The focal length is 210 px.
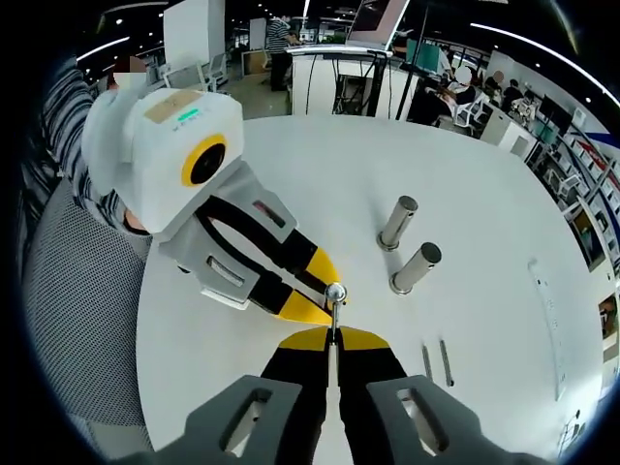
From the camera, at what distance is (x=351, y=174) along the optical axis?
0.287 m

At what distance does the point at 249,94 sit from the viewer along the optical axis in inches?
103.92

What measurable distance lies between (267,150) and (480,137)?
138.97 inches

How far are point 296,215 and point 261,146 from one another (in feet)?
0.569

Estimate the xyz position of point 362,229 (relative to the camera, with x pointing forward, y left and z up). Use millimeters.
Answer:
(231, -46, 9)

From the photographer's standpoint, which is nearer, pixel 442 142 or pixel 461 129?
pixel 442 142

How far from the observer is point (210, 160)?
0.250 ft

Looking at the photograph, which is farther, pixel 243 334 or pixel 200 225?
pixel 243 334

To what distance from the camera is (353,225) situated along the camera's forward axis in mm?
234

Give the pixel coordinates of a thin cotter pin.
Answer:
(333, 315)

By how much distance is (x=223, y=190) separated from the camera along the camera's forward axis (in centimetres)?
12.0

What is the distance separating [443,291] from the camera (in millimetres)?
191

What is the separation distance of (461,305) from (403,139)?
0.349 m

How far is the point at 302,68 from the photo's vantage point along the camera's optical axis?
1.362 meters

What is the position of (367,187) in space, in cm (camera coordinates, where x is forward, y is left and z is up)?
(27.4, -6.2, 6.8)

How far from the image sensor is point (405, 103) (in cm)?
158.1

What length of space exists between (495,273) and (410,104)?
2.057m

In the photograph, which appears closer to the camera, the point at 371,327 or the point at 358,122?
the point at 371,327
